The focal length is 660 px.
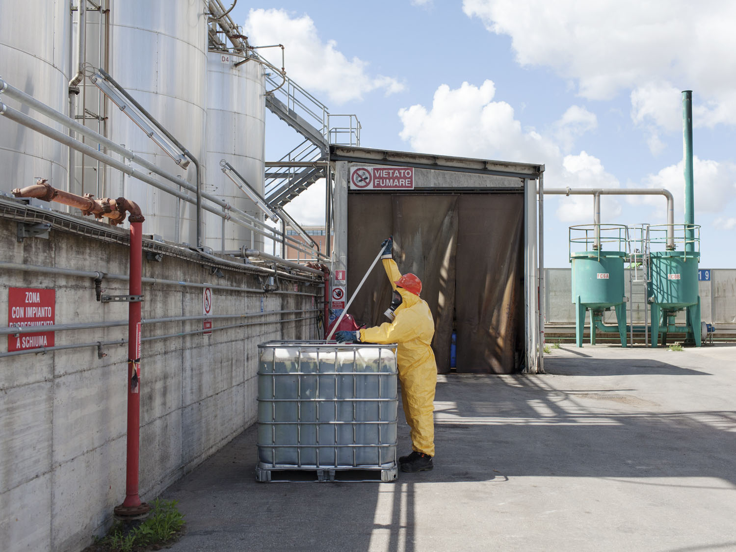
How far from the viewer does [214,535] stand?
4633 millimetres

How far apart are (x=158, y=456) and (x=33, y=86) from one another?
119 inches

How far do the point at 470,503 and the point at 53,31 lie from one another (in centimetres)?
505

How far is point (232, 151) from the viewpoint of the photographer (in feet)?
45.9

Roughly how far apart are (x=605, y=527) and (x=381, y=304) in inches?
373

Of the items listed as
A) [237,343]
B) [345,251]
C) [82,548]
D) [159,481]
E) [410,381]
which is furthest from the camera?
[345,251]

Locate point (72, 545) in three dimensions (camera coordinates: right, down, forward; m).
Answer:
(-1.80, 1.64, 4.00)

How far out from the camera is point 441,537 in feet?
15.2

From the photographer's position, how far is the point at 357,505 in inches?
211

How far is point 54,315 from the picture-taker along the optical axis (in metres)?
3.80

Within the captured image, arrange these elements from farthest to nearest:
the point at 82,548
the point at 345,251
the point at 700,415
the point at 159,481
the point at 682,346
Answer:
the point at 682,346 → the point at 345,251 → the point at 700,415 → the point at 159,481 → the point at 82,548

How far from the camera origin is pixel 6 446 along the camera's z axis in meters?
3.34

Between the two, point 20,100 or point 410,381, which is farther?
point 410,381

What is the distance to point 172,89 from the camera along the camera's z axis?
879 centimetres

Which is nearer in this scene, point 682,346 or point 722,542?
point 722,542

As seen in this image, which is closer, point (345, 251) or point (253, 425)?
point (253, 425)

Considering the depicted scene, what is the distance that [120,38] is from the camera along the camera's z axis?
27.6ft

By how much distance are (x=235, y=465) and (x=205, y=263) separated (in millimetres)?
2029

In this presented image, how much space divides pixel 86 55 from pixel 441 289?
8448 mm

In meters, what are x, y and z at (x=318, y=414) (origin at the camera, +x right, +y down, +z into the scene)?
(-0.45, 1.25, 5.93)

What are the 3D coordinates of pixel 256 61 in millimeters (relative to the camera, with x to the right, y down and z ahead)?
(-2523, -4868, 14961)

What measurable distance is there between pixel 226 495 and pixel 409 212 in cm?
962

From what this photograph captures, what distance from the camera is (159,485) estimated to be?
17.7ft
